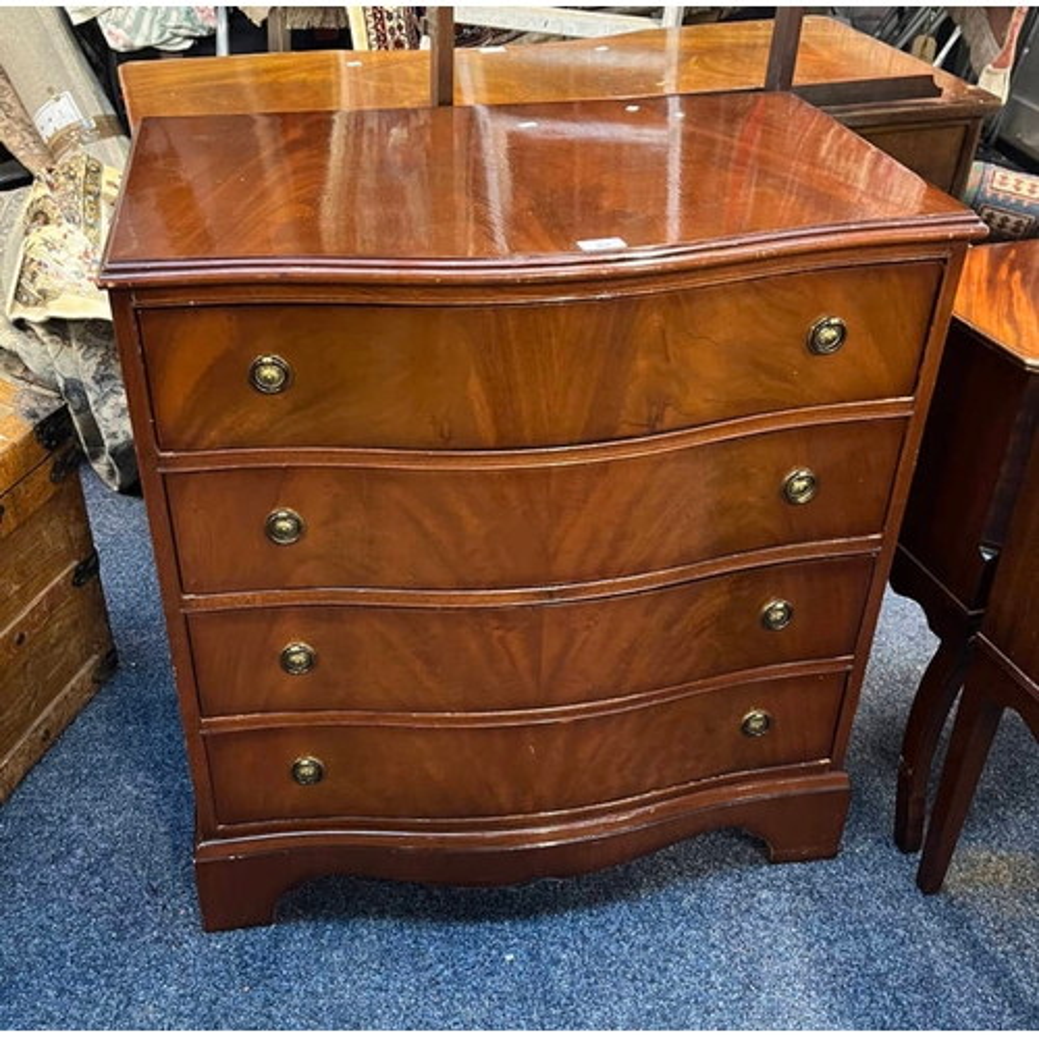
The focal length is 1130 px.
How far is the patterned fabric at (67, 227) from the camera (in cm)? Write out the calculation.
Edge pixels: (74, 152), (62, 320)
True span: about 35.4 cm
Span in the image = sqrt((74 - 62)^2 + (320 - 152)^2) = 168 px
Distance from the camera = focal length * true span / span in the image = 1130 * 35.4 / 168 = 238.1 cm
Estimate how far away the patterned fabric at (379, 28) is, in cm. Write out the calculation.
Edge pixels: (348, 27), (422, 27)
True span: about 16.6 cm
Span in the image = 422 - 348 = 74 px
Distance from the camera = focal length * true span / span in the image = 1130 * 16.6 / 74 = 253.5 cm
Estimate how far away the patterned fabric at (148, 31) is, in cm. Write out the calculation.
Edge pixels: (69, 21), (215, 21)
True span: about 37.0 cm
Span in the image = 215 - 69 = 146 px
Distance from the camera = focal length * true span / span in the image = 1130 * 37.0 / 146 = 286.4 cm
